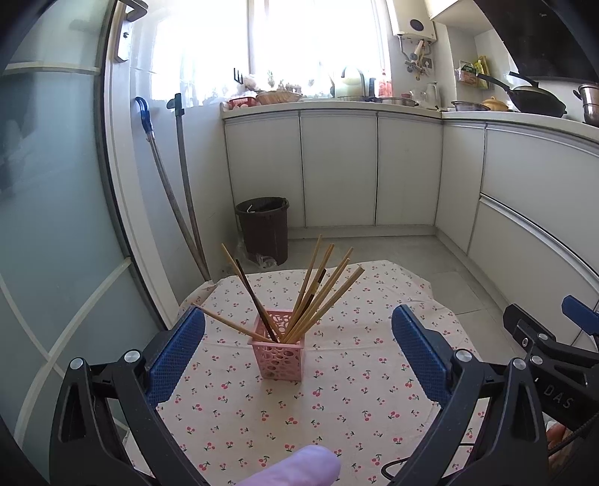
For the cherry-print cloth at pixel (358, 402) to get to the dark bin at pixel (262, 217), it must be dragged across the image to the left.
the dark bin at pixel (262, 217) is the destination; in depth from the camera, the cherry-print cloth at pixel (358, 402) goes farther
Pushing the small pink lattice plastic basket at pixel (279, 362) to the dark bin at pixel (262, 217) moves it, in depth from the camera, farther
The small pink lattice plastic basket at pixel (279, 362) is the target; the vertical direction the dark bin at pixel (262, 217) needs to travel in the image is down.
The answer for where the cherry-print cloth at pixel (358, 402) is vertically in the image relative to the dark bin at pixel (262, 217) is down.
